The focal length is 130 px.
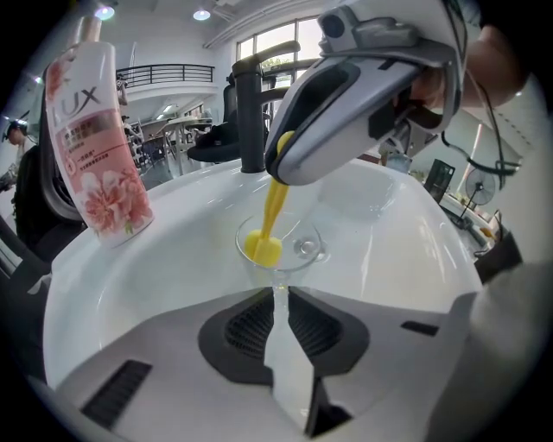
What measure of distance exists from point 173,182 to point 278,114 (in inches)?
6.89

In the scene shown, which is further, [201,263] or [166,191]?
[166,191]

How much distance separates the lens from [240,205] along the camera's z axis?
15.3 centimetres

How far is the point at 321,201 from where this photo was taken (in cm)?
32.9

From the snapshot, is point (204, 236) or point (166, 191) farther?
point (166, 191)

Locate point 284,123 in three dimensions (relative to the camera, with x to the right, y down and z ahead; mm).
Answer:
(4, -67, 77)

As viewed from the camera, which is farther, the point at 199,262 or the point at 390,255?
the point at 390,255

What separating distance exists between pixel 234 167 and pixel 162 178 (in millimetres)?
2383

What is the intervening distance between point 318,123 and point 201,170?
0.691ft

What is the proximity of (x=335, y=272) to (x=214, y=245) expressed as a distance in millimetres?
187

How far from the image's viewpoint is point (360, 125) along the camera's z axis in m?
0.047

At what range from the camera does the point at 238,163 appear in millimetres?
240

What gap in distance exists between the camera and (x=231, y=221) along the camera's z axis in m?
0.137

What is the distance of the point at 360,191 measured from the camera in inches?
12.84

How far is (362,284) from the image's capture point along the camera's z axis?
0.583 feet

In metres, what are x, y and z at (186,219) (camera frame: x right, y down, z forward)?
(-0.092, -0.001, 0.113)

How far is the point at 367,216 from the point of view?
296 mm
